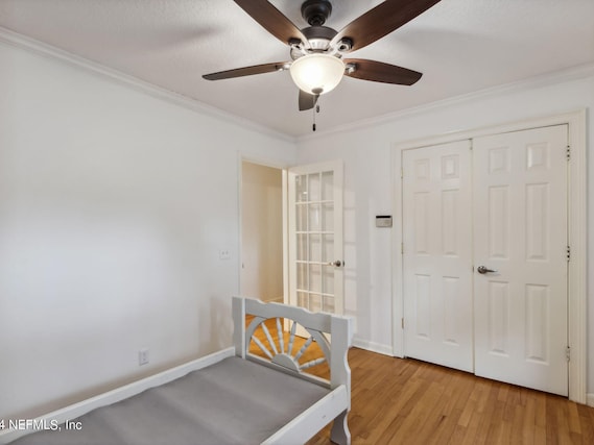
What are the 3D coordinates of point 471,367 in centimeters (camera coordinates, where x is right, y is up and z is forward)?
(153, -127, 268)

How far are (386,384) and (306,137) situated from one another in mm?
2763

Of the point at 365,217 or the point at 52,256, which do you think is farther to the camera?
the point at 365,217

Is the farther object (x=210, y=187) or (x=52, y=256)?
(x=210, y=187)

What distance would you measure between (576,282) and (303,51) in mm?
2487

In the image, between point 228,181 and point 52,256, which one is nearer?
point 52,256

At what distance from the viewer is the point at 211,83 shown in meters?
2.43

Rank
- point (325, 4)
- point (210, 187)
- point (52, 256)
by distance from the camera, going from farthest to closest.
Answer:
1. point (210, 187)
2. point (52, 256)
3. point (325, 4)

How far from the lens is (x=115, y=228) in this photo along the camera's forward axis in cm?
225

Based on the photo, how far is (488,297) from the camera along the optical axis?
259 centimetres

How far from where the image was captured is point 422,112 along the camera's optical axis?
9.49 feet

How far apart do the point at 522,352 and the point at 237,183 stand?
289 cm

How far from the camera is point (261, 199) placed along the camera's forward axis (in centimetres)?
505

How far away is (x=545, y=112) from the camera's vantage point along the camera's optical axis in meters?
2.34

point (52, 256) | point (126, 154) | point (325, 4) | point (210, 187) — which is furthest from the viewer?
point (210, 187)

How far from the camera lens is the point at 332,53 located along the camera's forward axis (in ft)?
5.09

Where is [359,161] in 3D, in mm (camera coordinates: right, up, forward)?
(680, 669, 3322)

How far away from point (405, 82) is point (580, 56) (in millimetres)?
1326

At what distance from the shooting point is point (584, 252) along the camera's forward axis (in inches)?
86.2

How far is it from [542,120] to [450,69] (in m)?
0.85

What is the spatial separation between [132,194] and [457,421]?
9.25 ft

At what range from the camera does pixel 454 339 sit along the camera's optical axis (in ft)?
9.06

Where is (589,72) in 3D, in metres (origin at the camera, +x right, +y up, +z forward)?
(2.08, 1.07, 2.16)
